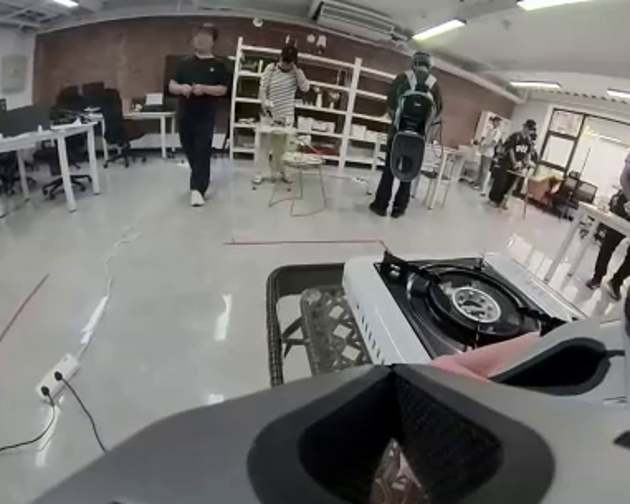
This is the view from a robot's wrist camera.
Which is nearest the camera out of the spot at (443, 283) and the spot at (235, 283)? Answer in a sentence.
Looking at the spot at (443, 283) and the spot at (235, 283), what sits nearer the lens is the spot at (443, 283).

How far does the spot at (591, 47) lie from the point of view of this shot? Answer in meters. Answer in a sentence.
In this image, the depth of the spot at (591, 47) is roughly 1.30 m.

Which of the spot at (531, 60) and the spot at (267, 233) is at the greater distance from the camera? Answer in a sentence.
Of the spot at (531, 60) and the spot at (267, 233), the one farther from the camera is the spot at (531, 60).

Please determine how far apart the spot at (443, 283) and the spot at (531, 60) are. Answer in meters. Answer in a sentence.
The 3D distance between the spot at (443, 283) and the spot at (531, 60) comes to 5.18 m.

